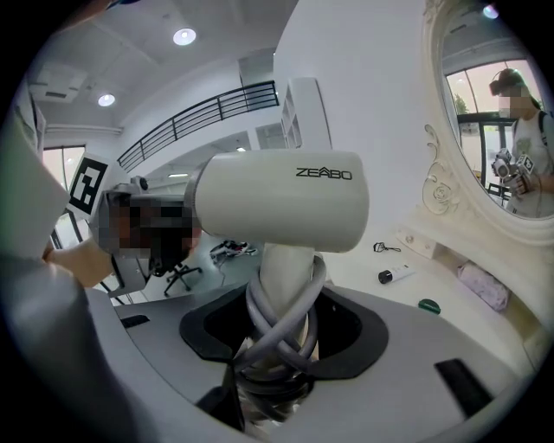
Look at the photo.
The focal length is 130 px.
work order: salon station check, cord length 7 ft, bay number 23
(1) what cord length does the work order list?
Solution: the work order lists a cord length of 7 ft.
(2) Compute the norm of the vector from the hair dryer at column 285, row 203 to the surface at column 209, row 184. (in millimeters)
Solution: 52 mm.
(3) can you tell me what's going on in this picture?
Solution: a fisheye view shows a pale hair dryer with its grey cord wound around the handle, next to a white vanity with a fancy framed mirror in a bright room with a balcony railing.
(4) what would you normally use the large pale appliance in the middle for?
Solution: drying hair
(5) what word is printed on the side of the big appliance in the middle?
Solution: zeabo
